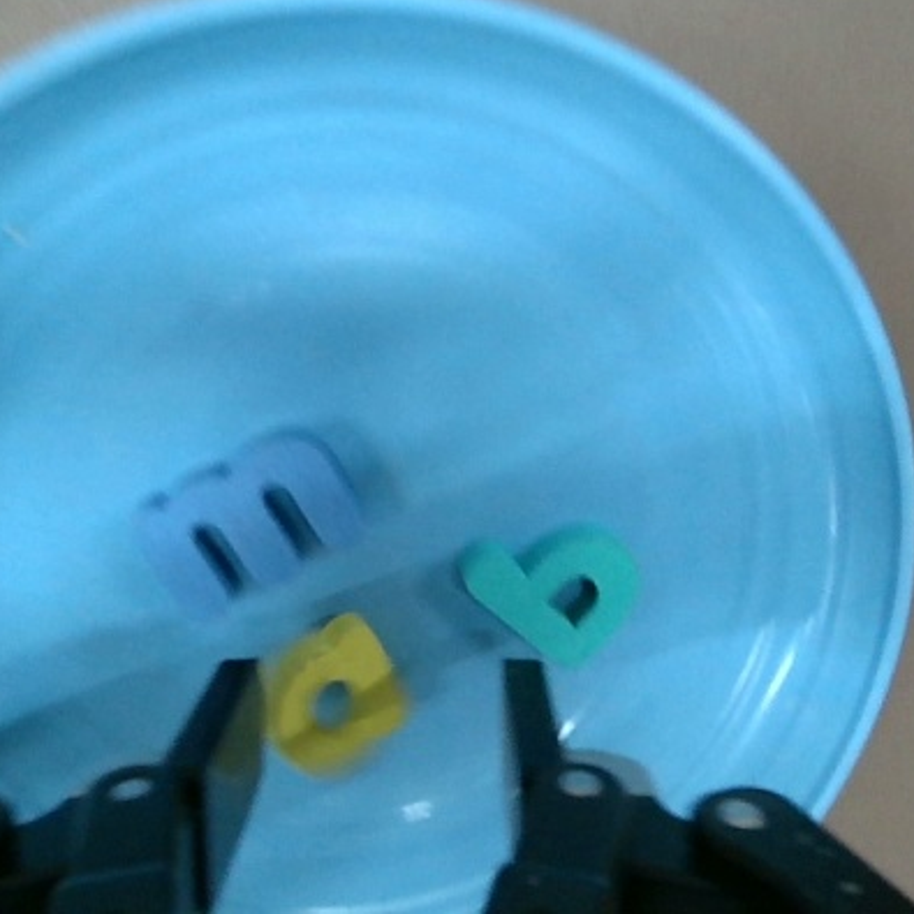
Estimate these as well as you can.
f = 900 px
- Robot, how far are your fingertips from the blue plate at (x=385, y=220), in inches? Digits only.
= 3.5
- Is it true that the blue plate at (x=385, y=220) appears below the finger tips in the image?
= no
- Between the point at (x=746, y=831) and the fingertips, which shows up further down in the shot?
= the point at (x=746, y=831)
